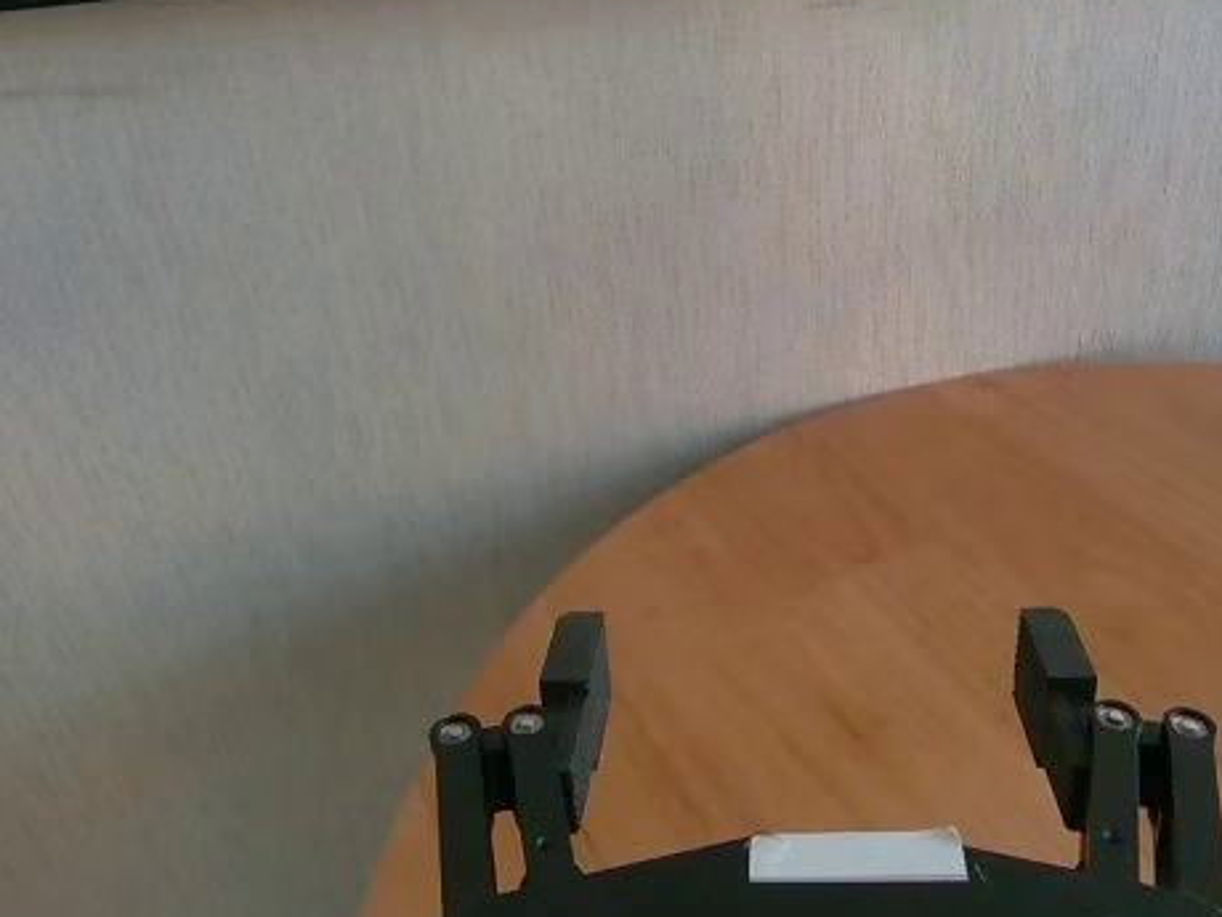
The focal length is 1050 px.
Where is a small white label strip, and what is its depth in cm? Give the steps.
Location: (923, 854)
Edge pixels: (750, 854), (962, 854)
Apparent span = 962 - 750 = 212 px
Physical span ≈ 2.2 cm
Distance from the camera = focal length · physical span / apparent span = 1050 · 2.2 / 212 = 10.9 cm
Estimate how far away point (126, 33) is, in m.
0.392
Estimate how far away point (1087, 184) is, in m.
0.537
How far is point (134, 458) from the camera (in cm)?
46.9
